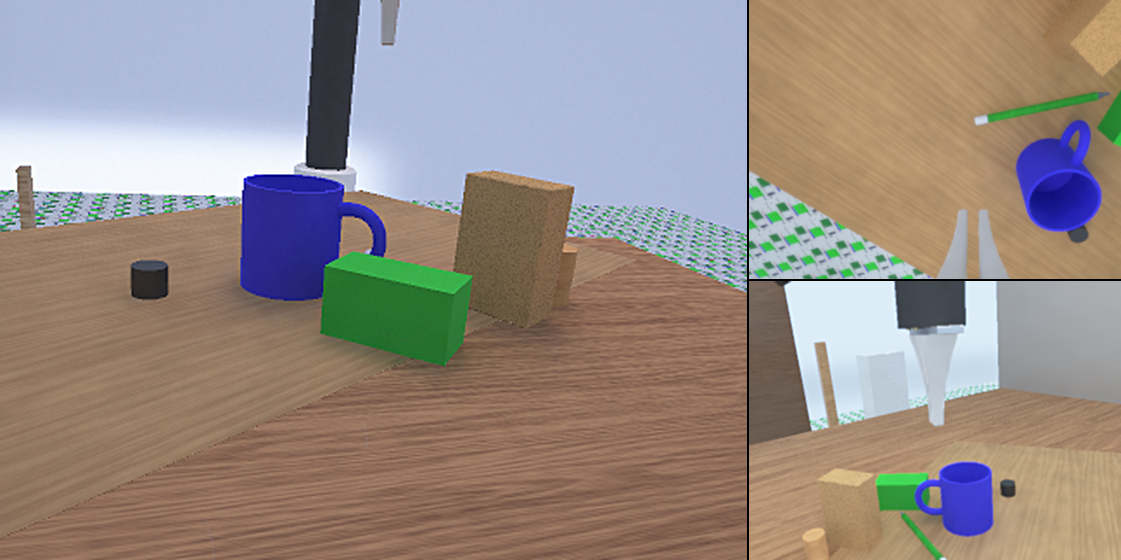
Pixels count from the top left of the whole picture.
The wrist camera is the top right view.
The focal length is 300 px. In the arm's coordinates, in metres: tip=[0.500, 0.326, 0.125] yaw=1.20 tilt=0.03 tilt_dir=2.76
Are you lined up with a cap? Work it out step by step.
Cap: pixel (1079, 234)
Spot straight below the gripper: (973, 119)
Gap right in the picture ≈ 0.133 m
Gap up in the picture ≈ -0.144 m
Picture right, in the arm's axes = (cos(yaw), sin(yaw)) = (cos(1.20), sin(1.20)) = (0.362, 0.932)
Picture up, in the arm's axes = (-sin(yaw), cos(yaw)) = (-0.932, 0.362)
Move = gap right * picture right + gap up * picture up = 0.133 * (0.362, 0.932) + (-0.144) * (-0.932, 0.362) = (0.182, 0.072) m
New position = tip + move = (0.500, 0.326) + (0.182, 0.072) = (0.682, 0.398) m
Distance to move = sqrt(0.182^2 + 0.072^2) = 0.196 m
Lined up (within 0.02 m)? 0.196 >= 0.02, so no
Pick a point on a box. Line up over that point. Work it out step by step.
Box: pixel (1104, 30)
Spot straight below the gripper: (973, 119)
Gap right in the picture ≈ 0.089 m
Gap up in the picture ≈ 0.095 m
Picture right, in the arm's axes = (cos(yaw), sin(yaw)) = (cos(1.20), sin(1.20)) = (0.362, 0.932)
Picture up, in the arm's axes = (-sin(yaw), cos(yaw)) = (-0.932, 0.362)
Move = gap right * picture right + gap up * picture up = 0.089 * (0.362, 0.932) + 0.095 * (-0.932, 0.362) = (-0.056, 0.117) m
New position = tip + move = (0.500, 0.326) + (-0.056, 0.117) = (0.444, 0.443) m
Distance to move = sqrt((-0.056)^2 + 0.117^2) = 0.130 m
Already lined up (within 0.02 m)? 0.130 >= 0.02, so no
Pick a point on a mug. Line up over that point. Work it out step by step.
Mug: pixel (1059, 191)
Spot straight below the gripper: (973, 119)
Gap right in the picture ≈ 0.103 m
Gap up in the picture ≈ -0.086 m
Picture right, in the arm's axes = (cos(yaw), sin(yaw)) = (cos(1.20), sin(1.20)) = (0.362, 0.932)
Picture up, in the arm's axes = (-sin(yaw), cos(yaw)) = (-0.932, 0.362)
Move = gap right * picture right + gap up * picture up = 0.103 * (0.362, 0.932) + (-0.086) * (-0.932, 0.362) = (0.117, 0.065) m
New position = tip + move = (0.500, 0.326) + (0.117, 0.065) = (0.617, 0.391) m
Distance to move = sqrt(0.117^2 + 0.065^2) = 0.134 m
Already lined up (within 0.02 m)? 0.134 >= 0.02, so no
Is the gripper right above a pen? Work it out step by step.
Pen: pixel (1040, 107)
Spot straight below the gripper: (973, 119)
Gap right in the picture ≈ 0.071 m
Gap up in the picture ≈ 0.017 m
Picture right, in the arm's axes = (cos(yaw), sin(yaw)) = (cos(1.20), sin(1.20)) = (0.362, 0.932)
Picture up, in the arm's axes = (-sin(yaw), cos(yaw)) = (-0.932, 0.362)
Move = gap right * picture right + gap up * picture up = 0.071 * (0.362, 0.932) + 0.017 * (-0.932, 0.362) = (0.010, 0.072) m
New position = tip + move = (0.500, 0.326) + (0.010, 0.072) = (0.510, 0.398) m
Distance to move = sqrt(0.010^2 + 0.072^2) = 0.073 m
Lined up (within 0.02 m)? 0.073 >= 0.02, so no
